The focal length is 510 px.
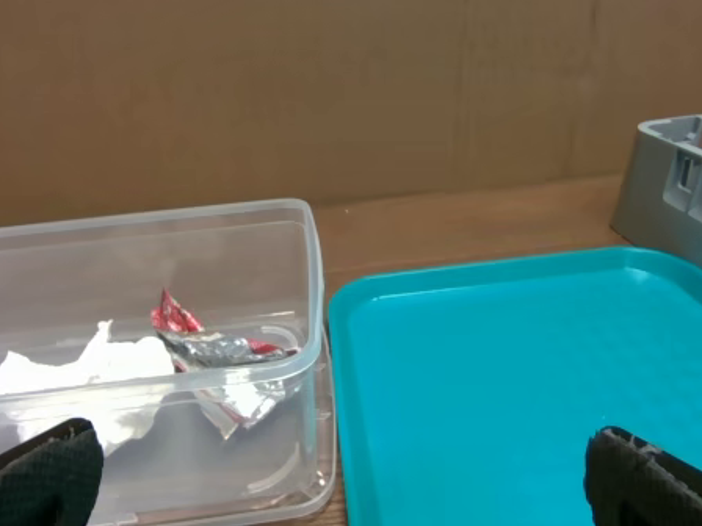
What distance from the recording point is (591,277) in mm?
435

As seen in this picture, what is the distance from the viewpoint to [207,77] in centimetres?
54.7

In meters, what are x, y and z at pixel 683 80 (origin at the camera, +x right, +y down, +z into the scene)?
(0.385, -0.211, 0.589)

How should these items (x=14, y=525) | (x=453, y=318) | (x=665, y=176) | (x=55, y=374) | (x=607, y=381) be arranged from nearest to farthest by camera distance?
(x=14, y=525)
(x=55, y=374)
(x=607, y=381)
(x=453, y=318)
(x=665, y=176)

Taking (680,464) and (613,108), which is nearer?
(680,464)

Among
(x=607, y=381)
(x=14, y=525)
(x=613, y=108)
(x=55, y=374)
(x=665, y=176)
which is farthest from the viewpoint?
(x=613, y=108)

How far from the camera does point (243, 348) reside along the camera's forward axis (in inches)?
12.88

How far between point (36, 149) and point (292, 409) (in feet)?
1.687

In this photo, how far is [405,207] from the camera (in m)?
0.597

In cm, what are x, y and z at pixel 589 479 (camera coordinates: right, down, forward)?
(4.5, 4.1, 9.5)

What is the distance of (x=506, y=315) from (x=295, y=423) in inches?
8.20

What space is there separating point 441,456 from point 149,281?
248mm

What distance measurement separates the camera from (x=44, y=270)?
0.373 m

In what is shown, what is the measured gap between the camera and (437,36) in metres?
0.540

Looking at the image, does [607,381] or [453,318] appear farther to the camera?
[453,318]

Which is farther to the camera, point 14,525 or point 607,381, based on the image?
point 607,381

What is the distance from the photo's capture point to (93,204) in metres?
0.616

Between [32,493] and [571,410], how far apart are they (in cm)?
30.5

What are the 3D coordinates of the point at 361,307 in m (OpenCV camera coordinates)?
(0.008, 0.037, 0.419)

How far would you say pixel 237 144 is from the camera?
0.586 m

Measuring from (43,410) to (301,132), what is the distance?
43.4 centimetres

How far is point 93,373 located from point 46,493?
0.264 metres

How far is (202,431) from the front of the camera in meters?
0.277
